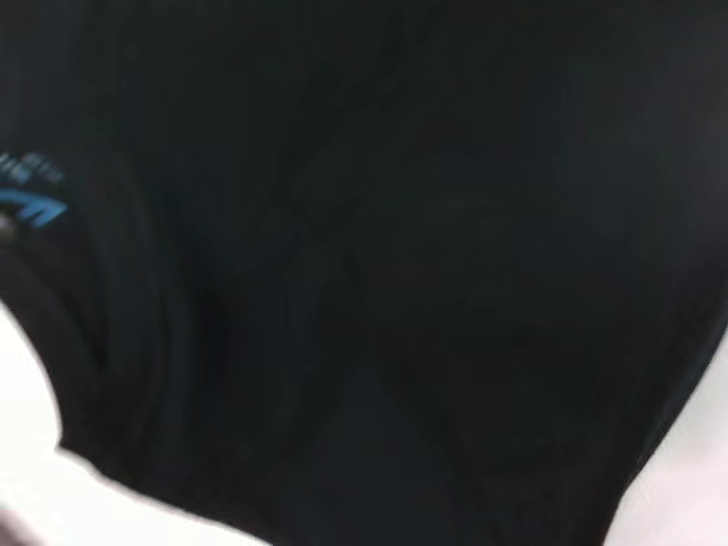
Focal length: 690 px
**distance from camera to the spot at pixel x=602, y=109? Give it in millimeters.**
209 mm

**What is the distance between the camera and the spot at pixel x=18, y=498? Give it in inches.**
10.8 in

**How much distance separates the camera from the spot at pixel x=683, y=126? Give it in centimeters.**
20.1 cm

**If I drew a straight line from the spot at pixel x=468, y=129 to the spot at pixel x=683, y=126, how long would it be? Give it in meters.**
0.063 m

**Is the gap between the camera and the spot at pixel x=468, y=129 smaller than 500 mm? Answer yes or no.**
yes

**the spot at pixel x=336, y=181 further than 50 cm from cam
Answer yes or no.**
no

